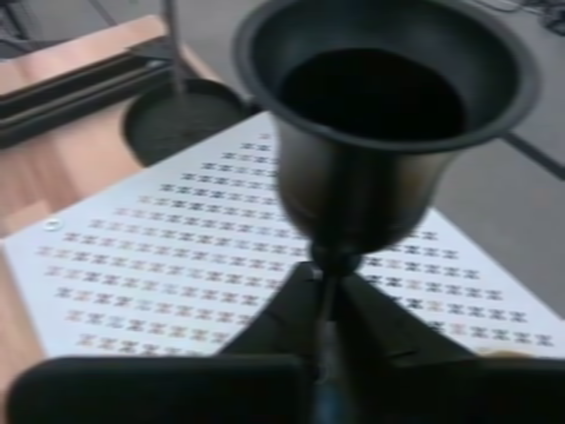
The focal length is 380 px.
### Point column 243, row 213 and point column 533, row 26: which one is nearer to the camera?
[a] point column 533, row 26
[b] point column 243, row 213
[b]

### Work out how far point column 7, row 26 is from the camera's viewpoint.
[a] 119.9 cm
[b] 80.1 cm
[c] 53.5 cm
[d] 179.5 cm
[a]

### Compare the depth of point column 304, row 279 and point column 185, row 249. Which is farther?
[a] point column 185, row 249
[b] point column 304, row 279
[a]

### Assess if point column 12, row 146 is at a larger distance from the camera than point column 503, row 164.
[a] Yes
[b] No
[b]

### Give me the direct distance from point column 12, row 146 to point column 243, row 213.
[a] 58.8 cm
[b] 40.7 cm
[b]

